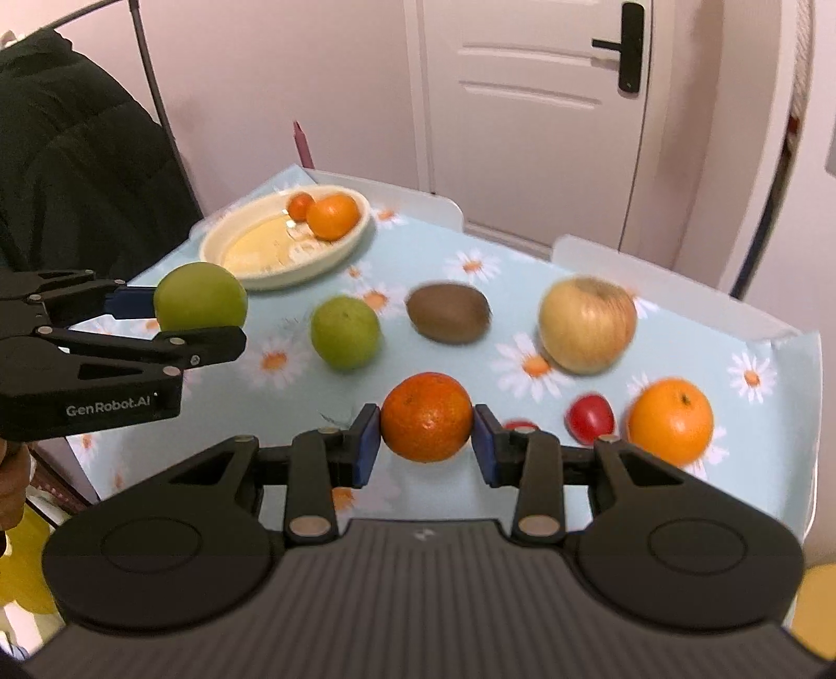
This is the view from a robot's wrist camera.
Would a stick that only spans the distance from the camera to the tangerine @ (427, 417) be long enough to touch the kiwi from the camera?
no
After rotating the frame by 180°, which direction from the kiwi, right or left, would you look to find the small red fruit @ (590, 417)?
left
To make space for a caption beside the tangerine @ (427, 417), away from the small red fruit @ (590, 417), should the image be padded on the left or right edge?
left
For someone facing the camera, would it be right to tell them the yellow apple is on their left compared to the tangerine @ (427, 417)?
yes
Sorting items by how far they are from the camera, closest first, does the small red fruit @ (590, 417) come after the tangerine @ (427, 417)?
yes
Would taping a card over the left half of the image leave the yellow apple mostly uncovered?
yes
